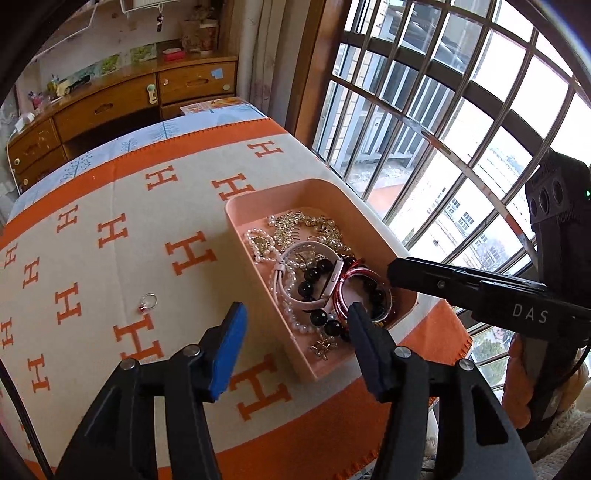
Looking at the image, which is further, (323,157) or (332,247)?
(323,157)

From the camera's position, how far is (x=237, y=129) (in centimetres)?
38.1

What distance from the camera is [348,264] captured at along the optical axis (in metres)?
0.225

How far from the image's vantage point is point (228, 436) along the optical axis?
134mm

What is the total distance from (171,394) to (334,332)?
15.2cm

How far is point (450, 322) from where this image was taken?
0.736 feet

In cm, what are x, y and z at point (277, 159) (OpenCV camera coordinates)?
(-2.6, -14.3, 33.8)

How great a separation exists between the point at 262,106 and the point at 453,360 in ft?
3.667

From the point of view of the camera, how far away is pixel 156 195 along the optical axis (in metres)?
0.261

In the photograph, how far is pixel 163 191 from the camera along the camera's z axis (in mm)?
266

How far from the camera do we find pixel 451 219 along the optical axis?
19.36 inches

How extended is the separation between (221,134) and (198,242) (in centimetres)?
24.6

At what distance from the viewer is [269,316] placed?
0.632 feet

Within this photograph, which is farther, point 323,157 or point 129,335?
point 323,157

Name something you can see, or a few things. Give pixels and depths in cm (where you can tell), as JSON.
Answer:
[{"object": "pink tray", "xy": [295, 341]}, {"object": "orange-and-cream blanket", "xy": [111, 207], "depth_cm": 23.7}]

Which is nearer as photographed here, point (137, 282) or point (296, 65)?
point (137, 282)

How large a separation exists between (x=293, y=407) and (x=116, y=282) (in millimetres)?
215

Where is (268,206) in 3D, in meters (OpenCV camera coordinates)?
(-0.029, -0.049, 0.250)
